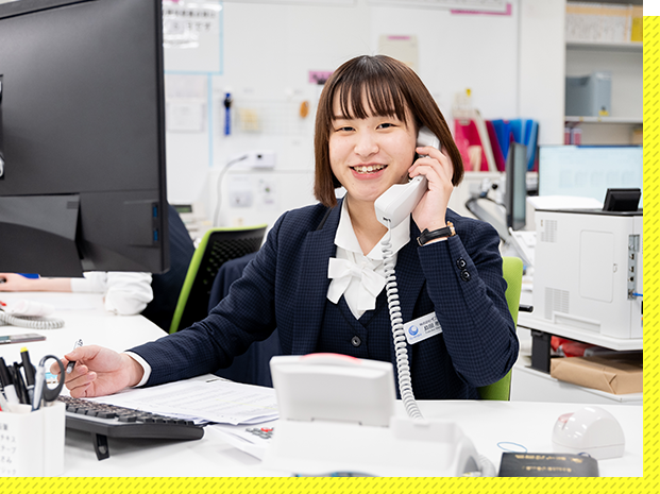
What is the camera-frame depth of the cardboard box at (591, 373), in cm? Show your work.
Opposite edges: (550, 374), (642, 371)
Actual size across the line of sight ≈ 25.5 cm
Size in pixels = √((642 - 550)² + (374 - 371)²) = 92 px
Focal length ≈ 650 px
Distance = focal length · actual size / size in pixels = 650 · 25.5 / 92 = 180.2 cm
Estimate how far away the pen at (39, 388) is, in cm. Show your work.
Opposite edges: (41, 366), (36, 410)
Actual size across the line of sight ≈ 4.7 cm
Size in pixels = √((41 - 36)² + (410 - 366)²) = 44 px
Distance = focal length · actual size / size in pixels = 650 · 4.7 / 44 = 69.4 cm
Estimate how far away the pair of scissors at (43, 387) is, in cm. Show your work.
Opposite edges: (44, 355), (38, 409)
Actual size across the line of sight ≈ 5.6 cm
Size in pixels = √((44 - 38)² + (409 - 355)²) = 54 px
Distance = focal length · actual size / size in pixels = 650 · 5.6 / 54 = 67.4 cm
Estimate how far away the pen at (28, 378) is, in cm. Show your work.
Opposite edges: (22, 347), (32, 400)
Actual size across the line of sight ≈ 6.0 cm
Size in pixels = √((32 - 22)² + (400 - 347)²) = 54 px
Distance = focal length · actual size / size in pixels = 650 · 6.0 / 54 = 72.2 cm
